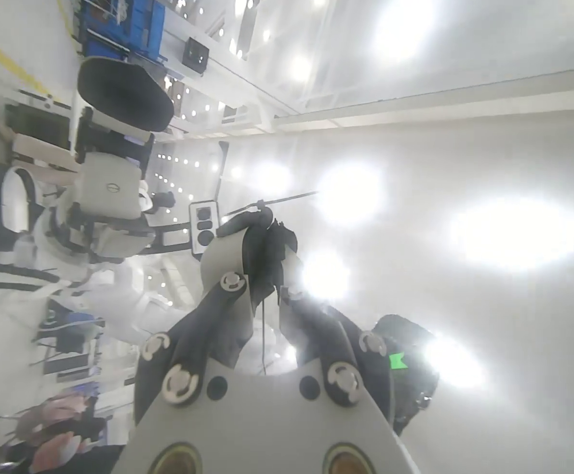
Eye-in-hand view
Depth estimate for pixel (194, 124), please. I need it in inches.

222.0 inches.

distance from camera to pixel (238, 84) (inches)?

127.3 inches.

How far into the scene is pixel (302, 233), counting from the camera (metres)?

3.287 metres.

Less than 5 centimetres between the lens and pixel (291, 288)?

Nope.

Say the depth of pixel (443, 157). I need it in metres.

2.053 metres.

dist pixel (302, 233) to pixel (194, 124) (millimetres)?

4742 millimetres.

